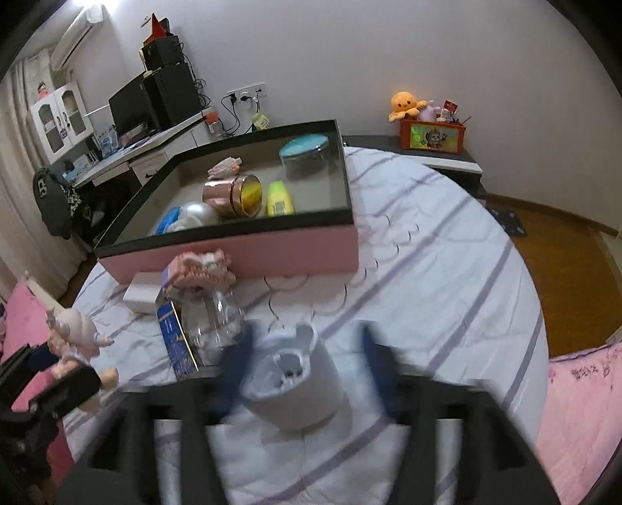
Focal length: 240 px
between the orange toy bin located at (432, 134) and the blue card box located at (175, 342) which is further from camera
orange toy bin
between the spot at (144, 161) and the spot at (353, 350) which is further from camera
spot at (144, 161)
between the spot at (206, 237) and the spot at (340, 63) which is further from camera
spot at (340, 63)
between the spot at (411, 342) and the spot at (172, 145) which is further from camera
spot at (172, 145)
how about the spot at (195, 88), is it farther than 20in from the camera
Yes
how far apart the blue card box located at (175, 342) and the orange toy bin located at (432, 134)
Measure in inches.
48.2
